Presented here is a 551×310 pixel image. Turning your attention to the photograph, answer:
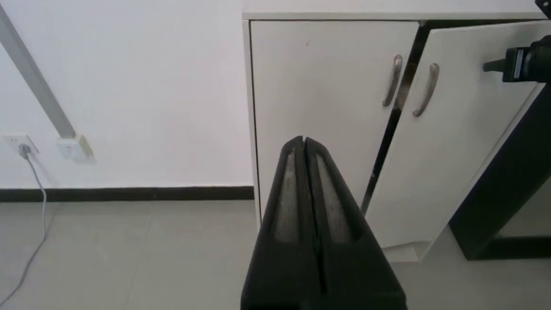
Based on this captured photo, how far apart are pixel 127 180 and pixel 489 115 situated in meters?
1.010

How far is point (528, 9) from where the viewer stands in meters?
0.429

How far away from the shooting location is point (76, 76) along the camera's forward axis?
0.771 metres

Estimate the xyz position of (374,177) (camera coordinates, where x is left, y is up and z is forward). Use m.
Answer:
(-0.217, -0.049, 0.678)

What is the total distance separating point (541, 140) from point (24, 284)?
1.394 meters

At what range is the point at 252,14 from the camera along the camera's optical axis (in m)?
0.409

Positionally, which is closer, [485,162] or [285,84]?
[285,84]

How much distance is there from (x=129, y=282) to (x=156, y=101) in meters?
0.532

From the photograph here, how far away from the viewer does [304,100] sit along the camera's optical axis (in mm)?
508

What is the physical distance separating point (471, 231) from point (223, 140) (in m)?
0.787

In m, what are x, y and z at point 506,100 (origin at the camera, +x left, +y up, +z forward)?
(-0.399, 0.094, 0.531)

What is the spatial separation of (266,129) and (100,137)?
0.609 m

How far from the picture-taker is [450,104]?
0.532m

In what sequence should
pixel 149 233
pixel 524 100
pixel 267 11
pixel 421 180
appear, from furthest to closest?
pixel 149 233
pixel 421 180
pixel 524 100
pixel 267 11

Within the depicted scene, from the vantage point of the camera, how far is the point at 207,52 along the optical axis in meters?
0.735

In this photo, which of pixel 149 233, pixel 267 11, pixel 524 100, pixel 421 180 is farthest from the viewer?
pixel 149 233

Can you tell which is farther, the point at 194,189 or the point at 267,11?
the point at 194,189

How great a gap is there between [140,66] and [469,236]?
1.034 metres

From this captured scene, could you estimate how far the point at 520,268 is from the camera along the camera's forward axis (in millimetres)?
952

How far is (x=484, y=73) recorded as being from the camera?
0.493 m

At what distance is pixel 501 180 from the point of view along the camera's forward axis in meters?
0.783

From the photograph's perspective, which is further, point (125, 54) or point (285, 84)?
point (125, 54)

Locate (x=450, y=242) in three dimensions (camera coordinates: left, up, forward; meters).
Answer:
(-0.574, -0.288, 1.003)
